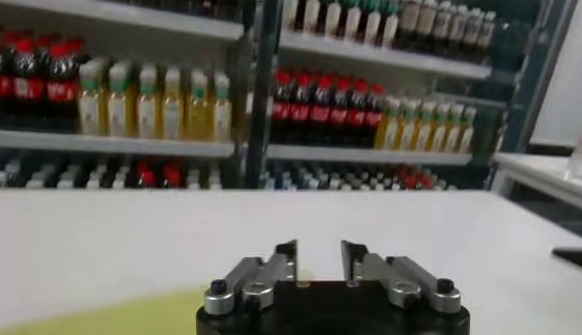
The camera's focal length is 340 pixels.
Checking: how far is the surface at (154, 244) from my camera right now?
Roughly 425 millimetres.

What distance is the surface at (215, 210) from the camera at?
Estimated at 528 millimetres.

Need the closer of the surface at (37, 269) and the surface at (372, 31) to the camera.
The surface at (37, 269) is nearer.

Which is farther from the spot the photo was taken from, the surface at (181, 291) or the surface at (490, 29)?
I'd go with the surface at (490, 29).

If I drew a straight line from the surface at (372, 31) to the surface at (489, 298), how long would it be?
Looks like 958 millimetres.

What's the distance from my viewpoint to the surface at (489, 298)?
416 millimetres, roughly.

